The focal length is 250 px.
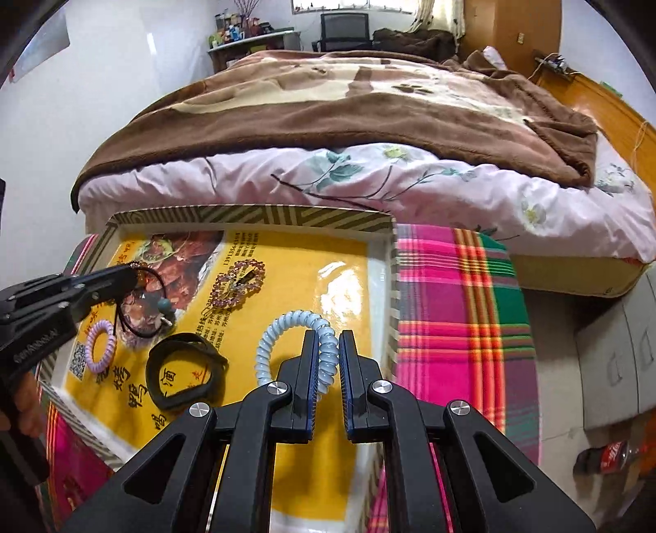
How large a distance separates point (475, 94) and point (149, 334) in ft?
3.928

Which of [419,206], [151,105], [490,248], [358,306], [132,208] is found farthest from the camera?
[151,105]

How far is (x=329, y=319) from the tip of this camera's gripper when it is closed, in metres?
0.046

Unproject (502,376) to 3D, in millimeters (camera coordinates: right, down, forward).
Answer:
(128, 74, 140)

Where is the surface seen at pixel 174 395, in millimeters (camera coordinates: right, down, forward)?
(-98, 78, 129)

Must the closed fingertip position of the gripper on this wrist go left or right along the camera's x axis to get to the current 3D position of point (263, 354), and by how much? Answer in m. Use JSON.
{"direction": "left", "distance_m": 0.036}

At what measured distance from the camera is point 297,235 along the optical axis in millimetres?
213

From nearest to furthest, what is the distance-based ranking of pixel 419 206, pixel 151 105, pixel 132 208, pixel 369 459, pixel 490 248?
pixel 369 459 < pixel 490 248 < pixel 419 206 < pixel 132 208 < pixel 151 105

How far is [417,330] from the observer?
0.549 feet

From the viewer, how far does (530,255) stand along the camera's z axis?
0.375m

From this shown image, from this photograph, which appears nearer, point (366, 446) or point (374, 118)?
point (366, 446)

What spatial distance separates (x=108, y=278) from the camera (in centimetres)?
12.0

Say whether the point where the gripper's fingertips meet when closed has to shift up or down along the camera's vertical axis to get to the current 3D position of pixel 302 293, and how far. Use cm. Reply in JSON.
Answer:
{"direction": "up", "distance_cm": 2.2}

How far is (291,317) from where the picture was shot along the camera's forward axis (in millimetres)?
138

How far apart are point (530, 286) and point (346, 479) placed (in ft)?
1.942

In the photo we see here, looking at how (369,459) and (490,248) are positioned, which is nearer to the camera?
(369,459)

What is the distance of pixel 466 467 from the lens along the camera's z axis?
40 mm

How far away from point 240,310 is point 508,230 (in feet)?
1.385

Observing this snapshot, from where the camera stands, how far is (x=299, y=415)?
6.7 cm

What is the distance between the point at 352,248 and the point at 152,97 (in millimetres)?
1902

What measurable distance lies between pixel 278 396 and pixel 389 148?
41.6cm

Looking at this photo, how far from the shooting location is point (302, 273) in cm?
19.7

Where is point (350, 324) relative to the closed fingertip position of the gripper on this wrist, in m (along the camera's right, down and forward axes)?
(0.016, -0.002, 0.042)

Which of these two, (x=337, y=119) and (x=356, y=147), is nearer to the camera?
(x=356, y=147)

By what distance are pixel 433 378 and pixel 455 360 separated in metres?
0.021

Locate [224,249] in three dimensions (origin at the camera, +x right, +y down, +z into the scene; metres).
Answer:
(-0.092, -0.023, 0.217)

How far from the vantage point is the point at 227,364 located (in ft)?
0.519
